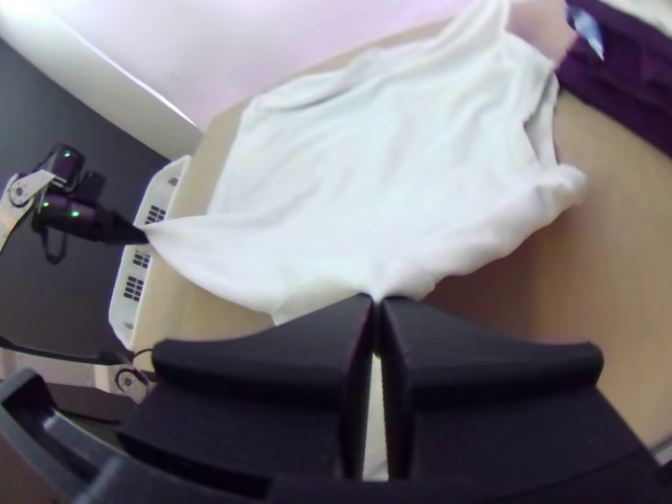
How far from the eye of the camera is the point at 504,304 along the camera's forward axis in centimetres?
22.5

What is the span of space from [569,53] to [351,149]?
282 mm

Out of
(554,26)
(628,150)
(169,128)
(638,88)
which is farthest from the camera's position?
(169,128)

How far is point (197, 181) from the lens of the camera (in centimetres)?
71.2

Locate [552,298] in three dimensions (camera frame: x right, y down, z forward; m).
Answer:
(0.161, 0.040, 0.202)

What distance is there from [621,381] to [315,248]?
313mm

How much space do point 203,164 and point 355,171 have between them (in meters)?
0.509

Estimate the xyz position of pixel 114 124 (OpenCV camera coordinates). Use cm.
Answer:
(-121.9, -61.8, 131.3)

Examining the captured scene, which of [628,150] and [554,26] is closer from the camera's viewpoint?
[628,150]

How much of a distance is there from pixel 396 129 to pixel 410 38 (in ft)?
0.672

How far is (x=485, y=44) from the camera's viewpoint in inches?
11.24

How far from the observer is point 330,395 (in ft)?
0.131

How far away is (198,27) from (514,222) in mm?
888

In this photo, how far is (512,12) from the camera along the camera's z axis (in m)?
0.303

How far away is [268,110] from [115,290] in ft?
2.812

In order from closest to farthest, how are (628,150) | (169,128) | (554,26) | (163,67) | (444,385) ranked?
(444,385) < (628,150) < (554,26) < (163,67) < (169,128)

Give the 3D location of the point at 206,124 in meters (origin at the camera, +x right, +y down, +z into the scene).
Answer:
(-0.533, -0.488, 1.139)

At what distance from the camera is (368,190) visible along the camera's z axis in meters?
0.344

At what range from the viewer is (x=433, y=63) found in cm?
32.7

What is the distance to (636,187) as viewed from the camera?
0.561ft

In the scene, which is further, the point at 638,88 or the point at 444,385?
the point at 638,88

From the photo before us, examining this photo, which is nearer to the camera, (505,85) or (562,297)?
(562,297)

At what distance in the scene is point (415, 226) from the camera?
0.919 ft
